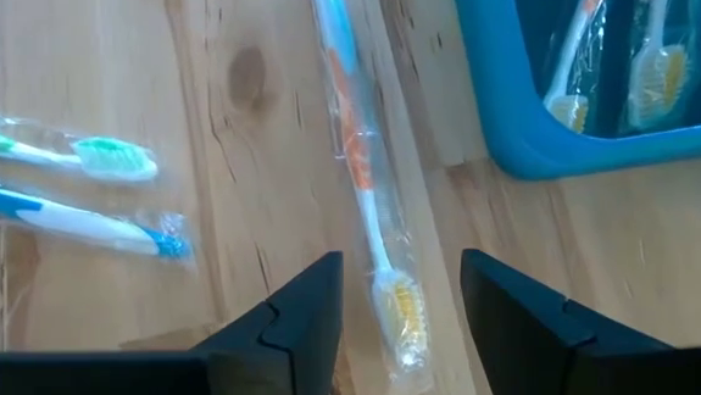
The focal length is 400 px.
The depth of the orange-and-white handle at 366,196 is 16 cm.
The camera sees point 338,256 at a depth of 10 cm.
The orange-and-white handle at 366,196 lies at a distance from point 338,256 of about 6 cm.
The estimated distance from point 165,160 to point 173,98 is 3 cm.
